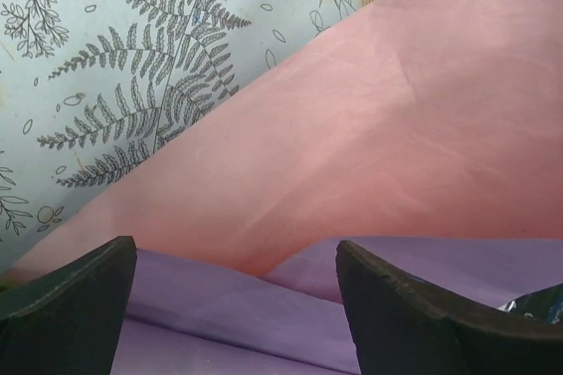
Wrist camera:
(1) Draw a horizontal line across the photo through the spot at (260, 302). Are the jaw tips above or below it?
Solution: Above
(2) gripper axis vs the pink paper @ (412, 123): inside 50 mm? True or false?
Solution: False
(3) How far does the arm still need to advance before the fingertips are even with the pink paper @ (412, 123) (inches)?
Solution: 2.5 in
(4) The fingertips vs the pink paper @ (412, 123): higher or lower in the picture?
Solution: Lower
